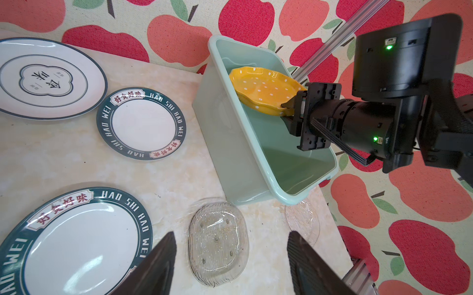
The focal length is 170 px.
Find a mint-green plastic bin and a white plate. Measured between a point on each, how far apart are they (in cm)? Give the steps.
Mint-green plastic bin: at (263, 169), depth ≈ 27.4 cm
White plate: at (53, 82), depth ≈ 32.7 cm
Difference across the image ≈ 43.6 cm
Depth difference = 32.7 - 27.4 = 5.3 cm
Distance = sqrt(difference across the image^2 + depth difference^2) = sqrt(43.6^2 + 5.3^2) = 43.9 cm
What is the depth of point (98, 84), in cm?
36.4
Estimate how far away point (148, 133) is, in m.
0.39
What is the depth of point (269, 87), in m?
0.41
